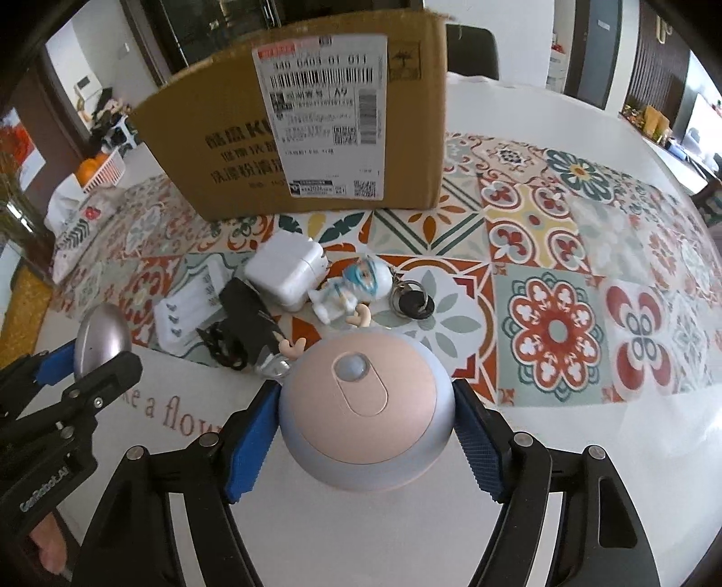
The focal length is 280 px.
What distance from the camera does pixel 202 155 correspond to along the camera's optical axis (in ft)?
0.546

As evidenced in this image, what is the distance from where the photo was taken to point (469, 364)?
0.154m

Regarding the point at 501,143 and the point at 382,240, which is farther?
the point at 501,143

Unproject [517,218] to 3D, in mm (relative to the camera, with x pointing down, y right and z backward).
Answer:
(-77, 127, -197)

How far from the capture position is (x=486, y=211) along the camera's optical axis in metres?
0.204

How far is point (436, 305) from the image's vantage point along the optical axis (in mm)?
174

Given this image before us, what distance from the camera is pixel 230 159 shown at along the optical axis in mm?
172

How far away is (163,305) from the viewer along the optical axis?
0.621 feet

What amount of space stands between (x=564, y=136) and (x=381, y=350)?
40.9 cm

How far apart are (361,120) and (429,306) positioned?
12.4 centimetres

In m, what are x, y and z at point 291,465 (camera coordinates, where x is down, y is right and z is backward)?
(0.090, -0.043, -0.141)

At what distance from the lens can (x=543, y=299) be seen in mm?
164

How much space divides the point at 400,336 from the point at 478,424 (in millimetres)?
46

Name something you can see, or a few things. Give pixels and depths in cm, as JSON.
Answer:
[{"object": "cardboard box", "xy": [307, 136], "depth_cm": 15.4}, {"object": "pink round mouse", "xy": [366, 404], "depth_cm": 9.1}]

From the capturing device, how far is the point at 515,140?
0.828ft

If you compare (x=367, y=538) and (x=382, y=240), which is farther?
(x=382, y=240)

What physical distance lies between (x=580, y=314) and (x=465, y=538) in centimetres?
16.4

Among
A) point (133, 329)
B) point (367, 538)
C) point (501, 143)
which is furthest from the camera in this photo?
point (501, 143)
